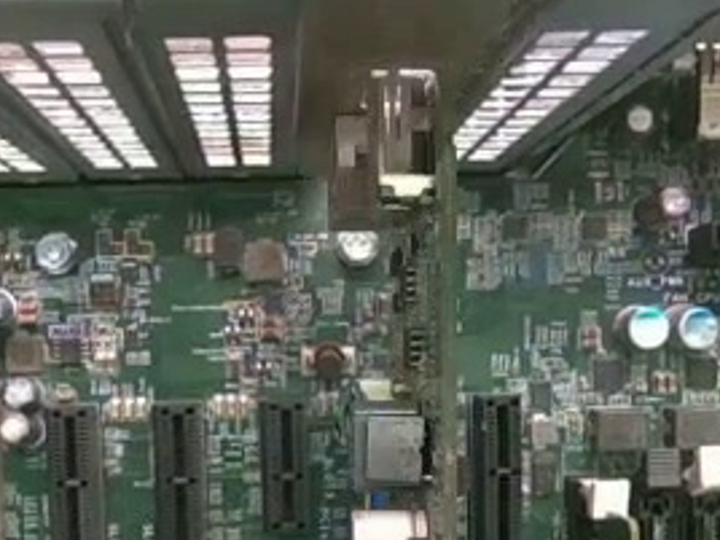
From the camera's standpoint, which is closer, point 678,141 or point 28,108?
point 28,108

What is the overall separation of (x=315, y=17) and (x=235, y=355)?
10.5 centimetres

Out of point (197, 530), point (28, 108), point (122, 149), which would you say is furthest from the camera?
point (197, 530)

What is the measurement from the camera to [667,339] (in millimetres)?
211

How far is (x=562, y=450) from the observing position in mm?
209

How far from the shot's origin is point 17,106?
0.463ft

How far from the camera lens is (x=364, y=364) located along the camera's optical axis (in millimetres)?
208

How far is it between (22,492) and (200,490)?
1.36 inches

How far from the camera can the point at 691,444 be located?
207mm

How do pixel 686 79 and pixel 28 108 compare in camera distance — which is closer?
pixel 28 108

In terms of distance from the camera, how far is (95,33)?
112mm

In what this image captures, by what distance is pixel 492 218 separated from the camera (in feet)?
0.696

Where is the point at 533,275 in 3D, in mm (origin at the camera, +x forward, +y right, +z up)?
(212, 34, -2)

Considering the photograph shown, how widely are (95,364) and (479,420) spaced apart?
0.075 meters

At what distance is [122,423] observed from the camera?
0.203m

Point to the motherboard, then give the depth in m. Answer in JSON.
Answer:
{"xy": [253, 431], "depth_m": 0.205}

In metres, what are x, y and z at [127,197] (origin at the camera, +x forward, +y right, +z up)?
(0.207, -0.045, 0.014)
